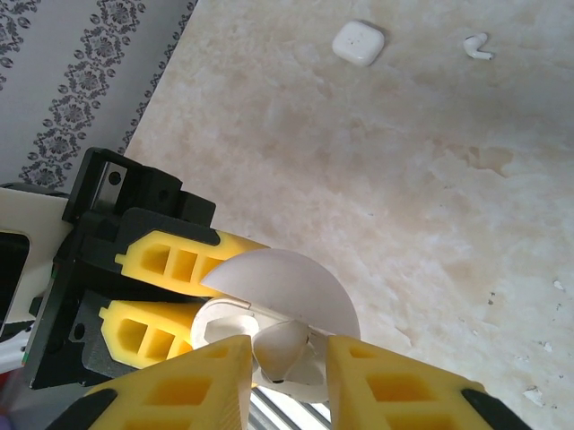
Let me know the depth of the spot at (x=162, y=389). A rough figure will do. I'd estimate 7 cm.
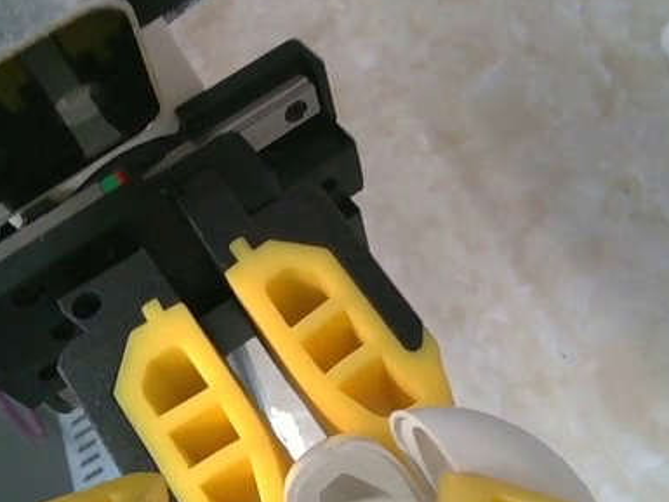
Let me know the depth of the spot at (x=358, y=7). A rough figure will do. I'd estimate 55 cm.
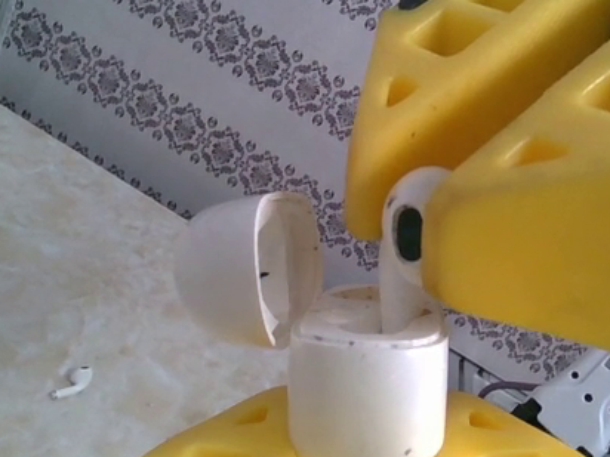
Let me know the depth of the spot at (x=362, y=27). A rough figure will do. I'd estimate 68 cm.
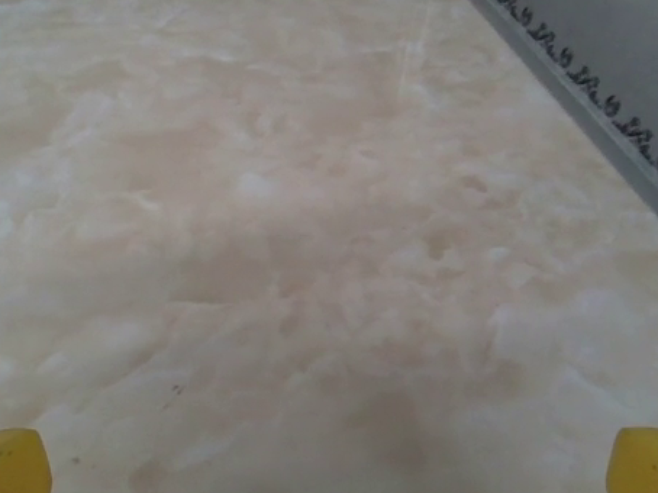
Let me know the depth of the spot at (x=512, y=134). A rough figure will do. I'd estimate 31 cm.
